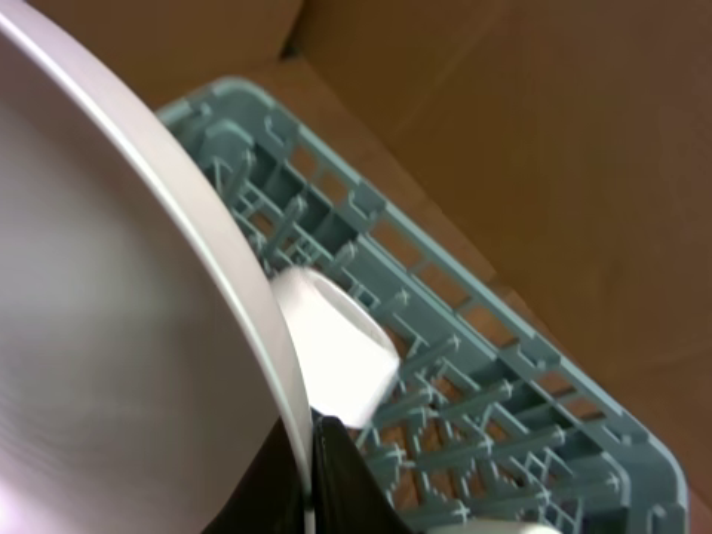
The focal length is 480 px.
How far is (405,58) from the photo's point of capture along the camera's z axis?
0.54 m

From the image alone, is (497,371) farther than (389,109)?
No

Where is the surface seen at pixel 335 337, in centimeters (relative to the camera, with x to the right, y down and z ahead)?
(-1.2, 4.2, 28.7)

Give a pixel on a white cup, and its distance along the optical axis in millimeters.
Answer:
(334,341), 286 millimeters

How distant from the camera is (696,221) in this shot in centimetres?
43.9

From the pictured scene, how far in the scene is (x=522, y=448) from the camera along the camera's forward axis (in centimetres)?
42.3

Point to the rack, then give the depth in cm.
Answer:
(488, 387), 42.3 cm

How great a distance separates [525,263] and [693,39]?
0.24 metres

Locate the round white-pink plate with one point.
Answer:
(31, 282)

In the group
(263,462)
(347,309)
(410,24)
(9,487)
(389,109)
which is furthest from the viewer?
(389,109)

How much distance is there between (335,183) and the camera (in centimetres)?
41.6

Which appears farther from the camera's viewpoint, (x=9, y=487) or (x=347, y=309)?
(x=347, y=309)

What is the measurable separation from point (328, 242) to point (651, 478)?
0.32m

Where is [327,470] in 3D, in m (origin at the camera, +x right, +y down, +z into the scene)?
(-0.004, 0.030, 0.070)

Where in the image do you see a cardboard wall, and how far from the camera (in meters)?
(549, 134), 0.481 meters

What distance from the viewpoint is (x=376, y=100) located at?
0.58 metres

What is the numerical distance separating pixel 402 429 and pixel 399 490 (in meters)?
0.05

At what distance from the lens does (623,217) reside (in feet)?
1.55

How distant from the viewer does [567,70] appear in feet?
1.48

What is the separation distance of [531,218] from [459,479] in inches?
10.93

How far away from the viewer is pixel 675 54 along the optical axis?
402mm
